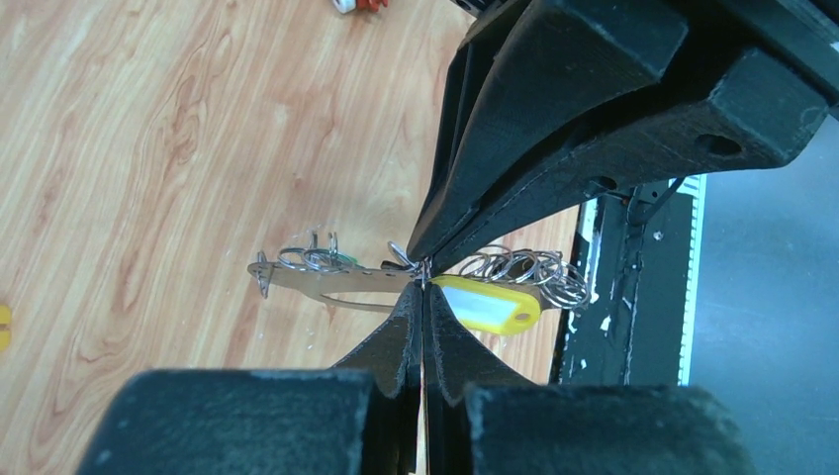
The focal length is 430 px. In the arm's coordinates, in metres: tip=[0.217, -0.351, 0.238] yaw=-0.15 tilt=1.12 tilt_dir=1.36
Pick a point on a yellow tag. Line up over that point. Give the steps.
Yellow tag: pixel (489, 306)
Going straight down, the gripper lands at: (388, 318)
Offset right in the picture ~ 0.024 m
Offset up in the picture ~ -0.004 m
Picture right, in the arm's axes = (cos(yaw), sin(yaw)) = (cos(-0.15), sin(-0.15)) = (0.989, -0.149)
Picture up, in the arm's axes = (-sin(yaw), cos(yaw)) = (0.149, 0.989)
Move = offset right * picture right + offset up * picture up = 0.024 * (0.989, -0.149) + (-0.004) * (0.149, 0.989) = (0.023, -0.008) m
New position = tip + move = (0.217, -0.351) + (0.023, -0.008) = (0.240, -0.359) m
Distance to move = sqrt(0.023**2 + (-0.008)**2) = 0.024 m
Lined up before moving (within 0.02 m)? 0.024 >= 0.02, so no
